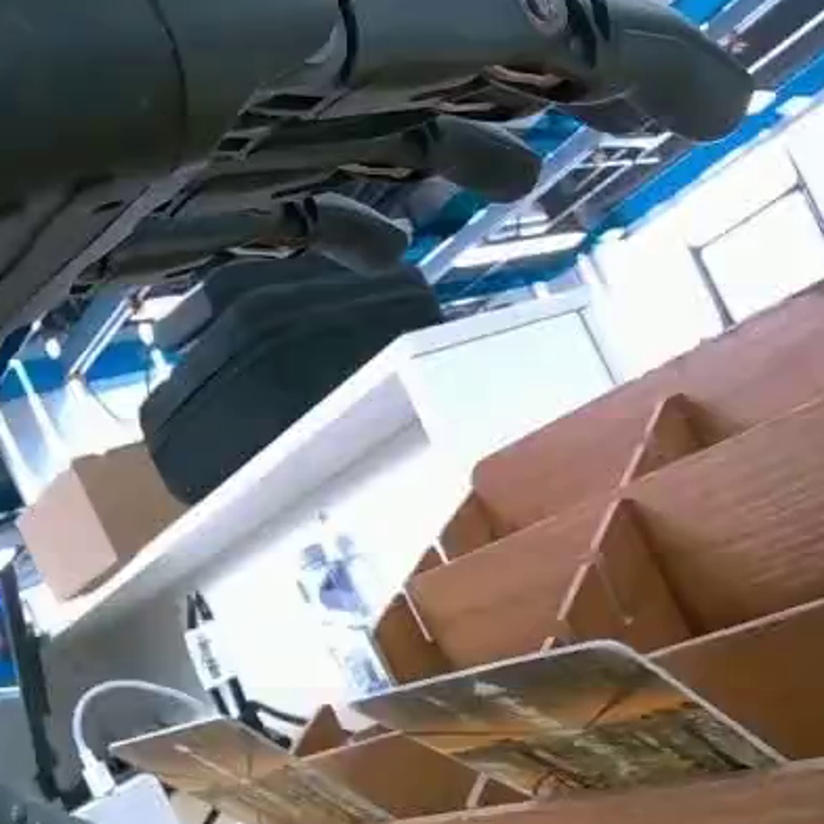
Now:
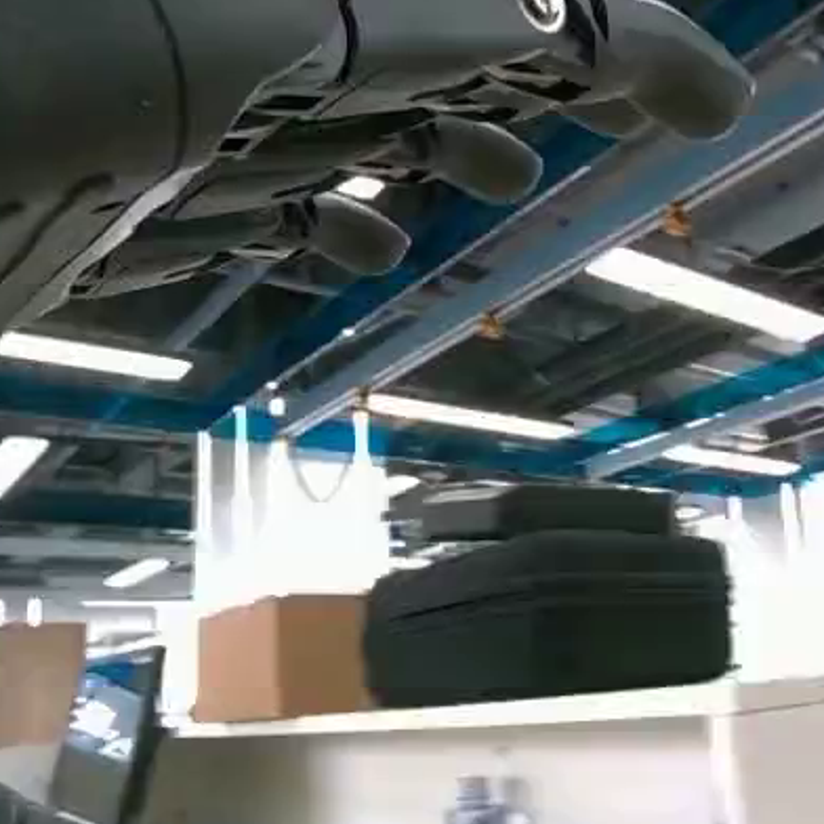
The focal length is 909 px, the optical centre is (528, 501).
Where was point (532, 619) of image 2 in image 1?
[262, 365]
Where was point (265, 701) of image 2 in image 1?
[104, 551]
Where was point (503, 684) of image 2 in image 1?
[263, 429]
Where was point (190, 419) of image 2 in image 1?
out of view
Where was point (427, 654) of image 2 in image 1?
[202, 438]
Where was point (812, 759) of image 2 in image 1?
[496, 378]
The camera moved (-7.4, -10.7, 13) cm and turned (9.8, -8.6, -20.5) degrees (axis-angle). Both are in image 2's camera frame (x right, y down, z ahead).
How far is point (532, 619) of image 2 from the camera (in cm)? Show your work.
In image 1: (262, 365)
Lens distortion: small
Corrected for the turn = (262, 365) rotated by (-9.8, 8.6, 20.5) degrees = (440, 463)
Shift in y = 463 - 619 = -156 px
Pixels from centre = 463 - 501 = -38 px
Depth = (focal length × move down - pixels from centre × move ahead) / shift = (909 × (-10.7) - (-38) × 13) / (-156) = (-9726.3 - (-494)) / (-156) = -9232.3 / (-156) = 59.2 cm
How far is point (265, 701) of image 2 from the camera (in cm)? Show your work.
In image 1: (104, 551)
Lens distortion: small
Corrected for the turn = (104, 551) rotated by (-9.8, 8.6, 20.5) degrees = (237, 577)
Shift in y = 577 - 701 = -124 px
Pixels from centre = 577 - 501 = 76 px
Depth = (focal length × move down - pixels from centre × move ahead) / shift = (909 × (-10.7) - 76 × 13) / (-124) = (-9726.3 - 988) / (-124) = -10714.3 / (-124) = 86.4 cm
